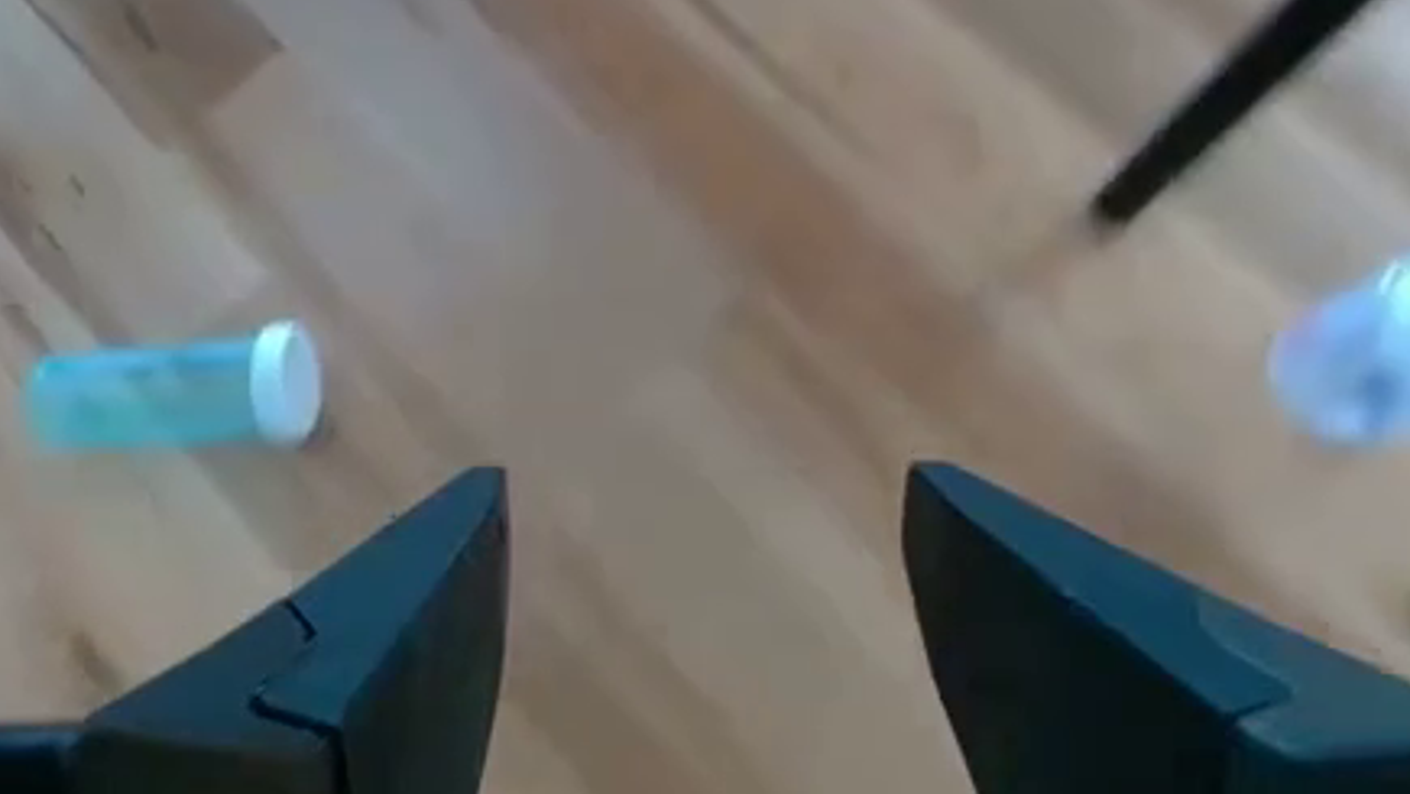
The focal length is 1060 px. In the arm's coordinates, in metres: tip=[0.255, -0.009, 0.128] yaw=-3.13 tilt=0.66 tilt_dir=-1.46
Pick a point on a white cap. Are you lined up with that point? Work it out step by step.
White cap: at (283, 351)
Spot straight below the gripper: (720, 584)
Gap right in the image ≈ -0.099 m
Gap up in the image ≈ 0.050 m
Image right, in the arm's axes = (cos(yaw), sin(yaw)) = (cos(-3.13), sin(-3.13)) = (-1.000, -0.012)
Image up, in the arm's axes = (-sin(yaw), cos(yaw)) = (0.012, -1.000)
Move = gap right × image right + gap up × image up = -0.099 × (-1.000, -0.012) + 0.050 × (0.012, -1.000) = (0.100, -0.049) m
Target = tip + move = (0.255, -0.009) + (0.100, -0.049) = (0.355, -0.058) m
Distance to move = √(0.100² + (-0.049)²) = 0.111 m
Lined up (within 0.02 m)? 0.111 ≥ 0.02, so no
